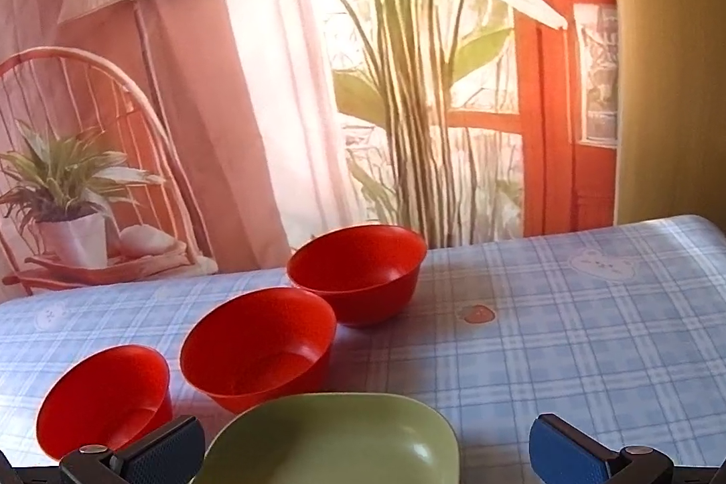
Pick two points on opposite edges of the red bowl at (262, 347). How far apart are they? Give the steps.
Actual size ≈ 11.6 cm
Opposite edges: (182, 370), (335, 326)
Size in pixels = √((335 − 182)² + (370 − 326)²) = 159 px
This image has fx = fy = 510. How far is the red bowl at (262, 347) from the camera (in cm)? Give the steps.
Distance from the camera = focal length × actual size ÷ size in pixels = 510 × 11.6 ÷ 159 = 37.2 cm
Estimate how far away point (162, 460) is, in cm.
10.4
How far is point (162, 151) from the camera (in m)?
0.565
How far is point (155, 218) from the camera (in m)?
0.630
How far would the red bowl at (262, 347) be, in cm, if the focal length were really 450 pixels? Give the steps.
Distance from the camera = focal length × actual size ÷ size in pixels = 450 × 11.6 ÷ 159 = 32.8 cm
